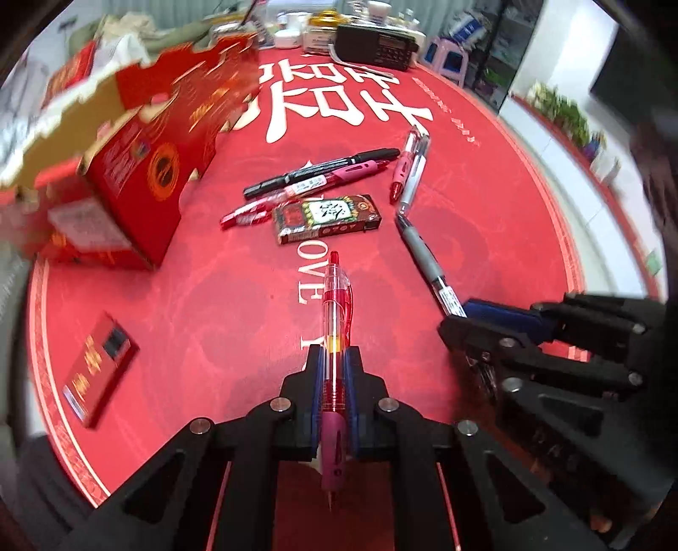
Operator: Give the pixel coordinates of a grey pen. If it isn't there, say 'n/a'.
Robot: (420,254)
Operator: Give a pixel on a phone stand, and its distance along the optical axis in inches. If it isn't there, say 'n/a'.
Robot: n/a
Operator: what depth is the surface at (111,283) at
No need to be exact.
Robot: 5 inches
